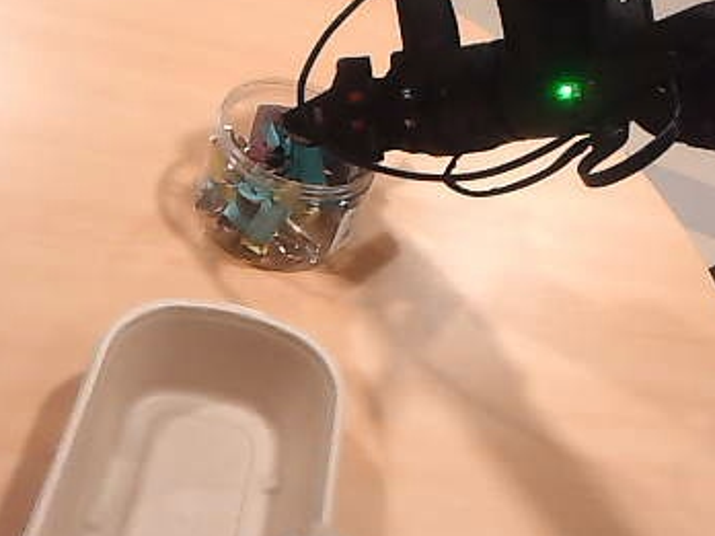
The tray at (177,510) — depth, in inches? Answer in JSON.
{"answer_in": 16.9}

Give the depth of the jar at (284,194) relative to the camera. Report lengths in inches. Answer in JSON.
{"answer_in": 20.2}

Would you say point (658,296) or point (713,243) is farther from the camera? Answer in JSON.
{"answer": "point (713,243)"}

Between the jar at (284,194) and the tray at (177,510), what's the distance, in inches? Answer in JSON.
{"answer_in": 6.9}

How far away from the viewer does point (596,348) sit, in inches? Answer in JSON.
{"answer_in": 23.1}

what depth is point (438,311) at
Report lengths in inches. Answer in JSON.
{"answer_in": 22.4}

How far back from the lens is point (424,304), in inches? Answer in JSON.
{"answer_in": 22.3}

How far is point (424,304) away from point (438,311), in inches? Answer in JSON.
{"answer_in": 0.4}

